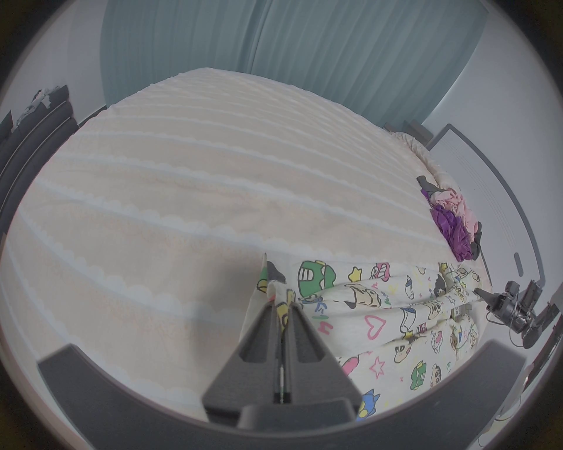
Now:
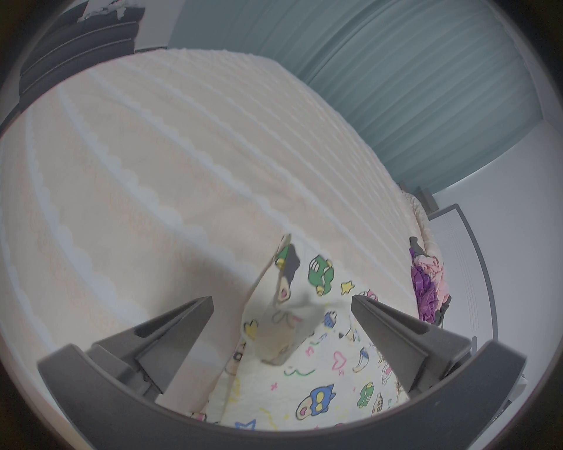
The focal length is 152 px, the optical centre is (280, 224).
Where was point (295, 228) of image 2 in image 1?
[273, 242]
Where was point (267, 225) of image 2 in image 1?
[238, 256]
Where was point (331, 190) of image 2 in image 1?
[307, 172]
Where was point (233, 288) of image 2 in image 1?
[224, 340]
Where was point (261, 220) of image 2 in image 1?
[229, 253]
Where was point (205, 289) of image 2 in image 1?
[197, 351]
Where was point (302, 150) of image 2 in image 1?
[257, 144]
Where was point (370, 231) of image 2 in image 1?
[370, 196]
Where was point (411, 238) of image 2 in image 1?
[418, 179]
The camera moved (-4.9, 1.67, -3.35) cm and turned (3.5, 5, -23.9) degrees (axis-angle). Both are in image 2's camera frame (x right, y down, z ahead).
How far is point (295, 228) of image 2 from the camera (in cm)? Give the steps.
Match in image 1: (273, 242)
Lens distortion: small
Without the rotation = (273, 242) rotated by (-3.5, -5, 23.9) degrees = (251, 244)
Shift in x = 251 − 295 = -44 px
Pixels from centre = 251 − 280 = -29 px
Depth = (focal length × move right − pixels from centre × move ahead) / shift = (152 × (-4.9) − (-29) × (-3.35)) / (-44) = (-744.8 − 97.15) / (-44) = -841.95 / (-44) = 19.1 cm
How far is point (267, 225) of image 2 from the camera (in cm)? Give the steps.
Match in image 1: (238, 256)
Lens distortion: small
Without the rotation = (238, 256) rotated by (-3.5, -5, 23.9) degrees = (211, 243)
Shift in x = 211 − 267 = -56 px
Pixels from centre = 211 − 280 = -69 px
Depth = (focal length × move right − pixels from centre × move ahead) / shift = (152 × (-4.9) − (-69) × (-3.35)) / (-56) = (-744.8 − 231.15) / (-56) = -975.95 / (-56) = 17.4 cm
